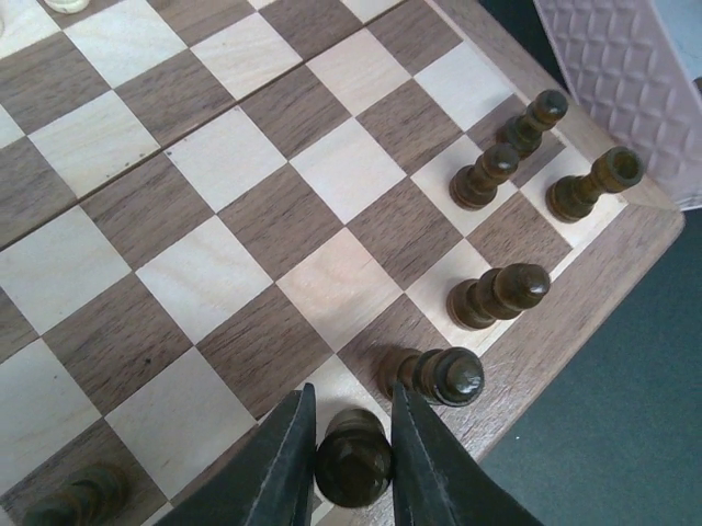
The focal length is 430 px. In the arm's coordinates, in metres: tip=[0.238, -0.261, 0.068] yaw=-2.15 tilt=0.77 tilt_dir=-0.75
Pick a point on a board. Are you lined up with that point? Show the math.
Board: pixel (233, 221)
Spot straight below the gripper: (355, 414)
Gap right in the image ≈ -0.036 m
Gap up in the image ≈ 0.058 m
Image right, in the arm's axes = (cos(yaw), sin(yaw)) = (cos(-2.15), sin(-2.15)) = (-0.547, -0.837)
Image up, in the arm's axes = (-sin(yaw), cos(yaw)) = (0.837, -0.547)
Move = gap right · image right + gap up · image up = -0.036 · (-0.547, -0.837) + 0.058 · (0.837, -0.547) = (0.068, -0.002) m
Target = tip + move = (0.238, -0.261) + (0.068, -0.002) = (0.306, -0.263) m
Length of the move = √(0.068² + (-0.002)²) = 0.068 m
Lined up (within 0.02 m)? 0.068 ≥ 0.02, so no
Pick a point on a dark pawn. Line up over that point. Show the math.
Dark pawn: pixel (512, 289)
Spot straight below the gripper: (355, 414)
Gap right in the image ≈ 0.040 m
Gap up in the image ≈ 0.030 m
Image right, in the arm's axes = (cos(yaw), sin(yaw)) = (cos(-2.15), sin(-2.15)) = (-0.547, -0.837)
Image up, in the arm's axes = (-sin(yaw), cos(yaw)) = (0.837, -0.547)
Move = gap right · image right + gap up · image up = 0.040 · (-0.547, -0.837) + 0.030 · (0.837, -0.547) = (0.003, -0.050) m
Target = tip + move = (0.238, -0.261) + (0.003, -0.050) = (0.241, -0.311) m
Length of the move = √(0.003² + (-0.050)²) = 0.050 m
Lined up already (within 0.02 m)? 0.050 ≥ 0.02, so no
